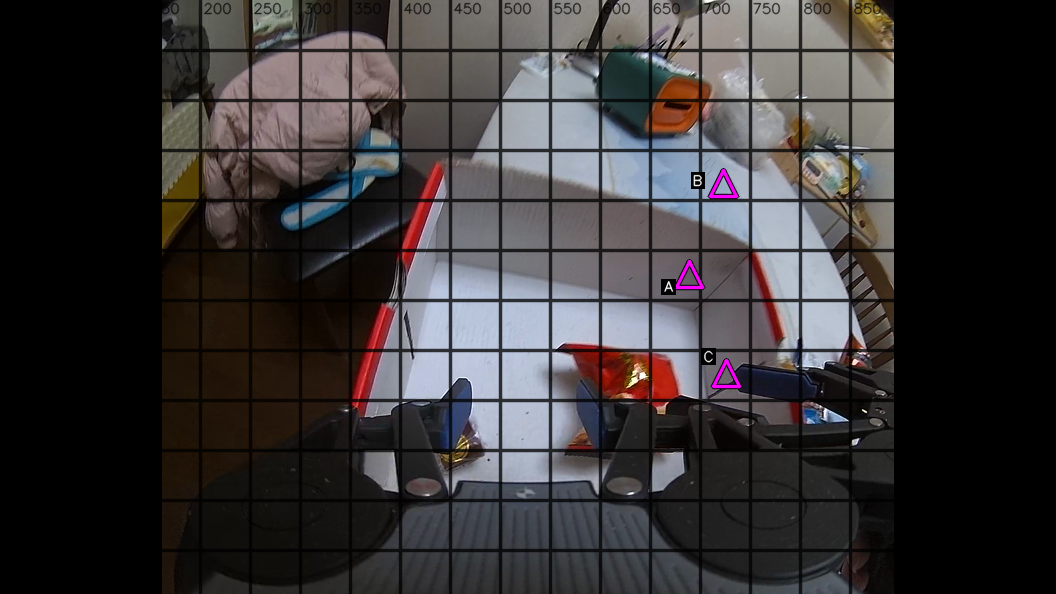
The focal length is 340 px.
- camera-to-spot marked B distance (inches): 22
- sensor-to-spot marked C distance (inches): 11
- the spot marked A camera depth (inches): 12
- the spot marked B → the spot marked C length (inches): 18
